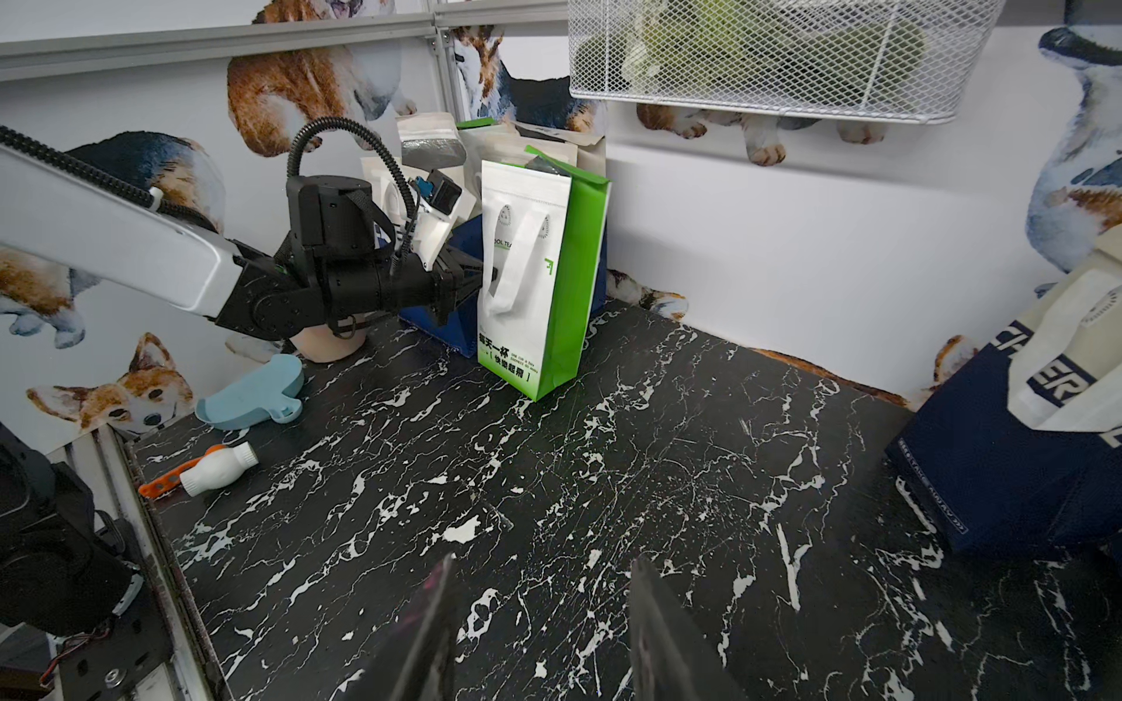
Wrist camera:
Of the white bottle and the blue scoop, which lies nearer to the camera? Answer in a sentence.
The white bottle is closest.
Give me the longest visible dimension of the bag at (x=535, y=300). Answer in meters. Round it. Answer in a sentence.
It's 0.26 m long.
I'm about to grab the bag at (x=535, y=300). How wide is it, in meters? Round it. Tell me briefly.
Roughly 0.14 m.
how far apart the white bottle at (x=220, y=468) and the bag at (x=535, y=300)
Answer in meters. Round it. Tell me briefly.
Estimated: 0.43 m.
How much distance lies between the blue scoop at (x=255, y=400) and the white handle strap at (x=532, y=222), point to point, in meters? Round it. Tell me briefly.
About 0.47 m.
